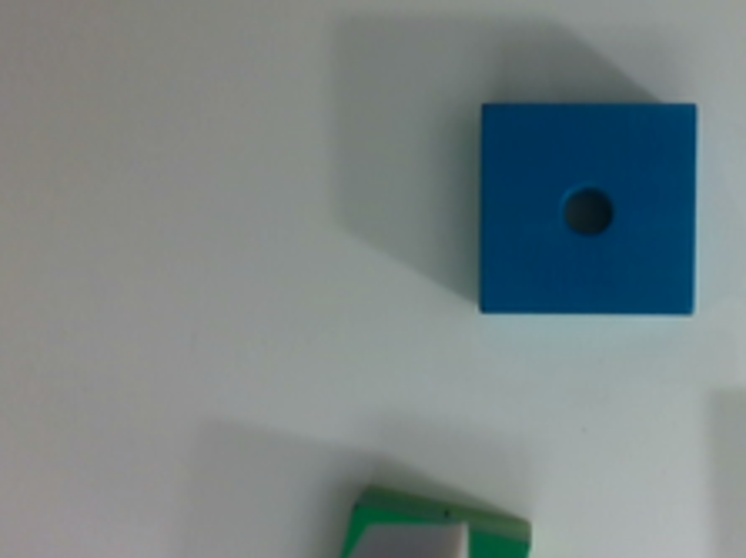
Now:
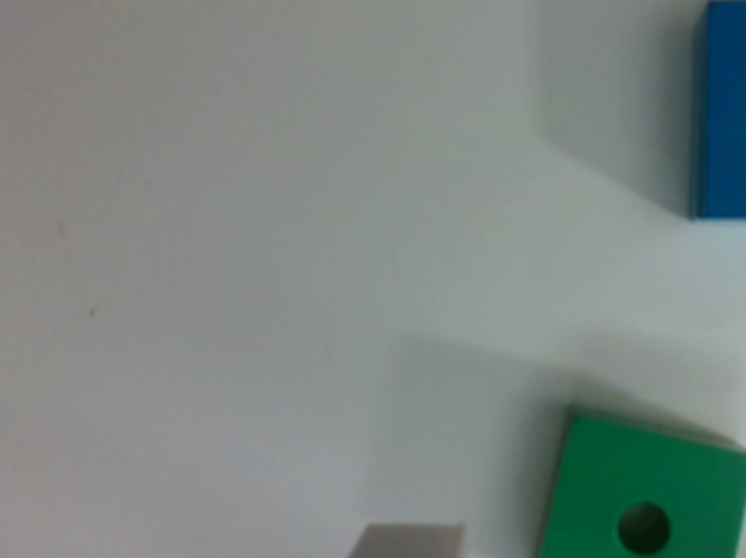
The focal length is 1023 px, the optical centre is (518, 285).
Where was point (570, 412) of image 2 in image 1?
[363, 494]
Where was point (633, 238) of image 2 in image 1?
[428, 325]
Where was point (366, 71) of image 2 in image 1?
[167, 162]
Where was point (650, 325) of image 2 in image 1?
[444, 409]
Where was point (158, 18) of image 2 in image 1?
out of view
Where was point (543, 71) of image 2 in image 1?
[340, 162]
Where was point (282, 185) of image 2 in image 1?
[85, 273]
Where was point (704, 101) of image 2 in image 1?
[481, 199]
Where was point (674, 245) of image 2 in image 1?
[467, 331]
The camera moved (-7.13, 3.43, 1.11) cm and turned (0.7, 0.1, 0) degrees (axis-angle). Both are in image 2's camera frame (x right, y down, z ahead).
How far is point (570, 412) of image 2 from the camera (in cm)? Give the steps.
In image 1: (363, 494)
Lens distortion: small
Corrected for the turn = (363, 494) rotated by (-0.7, -0.1, 0) degrees = (361, 507)
Shift in x = 361 - 570 = -209 px
Pixels from centre = 361 - 518 = -157 px
Depth = (focal length × move right - pixels from centre × move ahead) / shift = (1023 × (-7.13) - (-157) × 1.11) / (-209) = (-7293.99 - (-174.27)) / (-209) = -7119.72 / (-209) = 34.1 cm
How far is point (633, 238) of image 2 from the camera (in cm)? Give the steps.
In image 1: (428, 325)
Lens distortion: small
Corrected for the turn = (428, 325) rotated by (-0.7, -0.1, 0) degrees = (426, 338)
Shift in x = 426 - 633 = -207 px
Pixels from centre = 426 - 518 = -92 px
Depth = (focal length × move right - pixels from centre × move ahead) / shift = (1023 × (-7.13) - (-92) × 1.11) / (-207) = (-7293.99 - (-102.12)) / (-207) = -7191.87 / (-207) = 34.7 cm
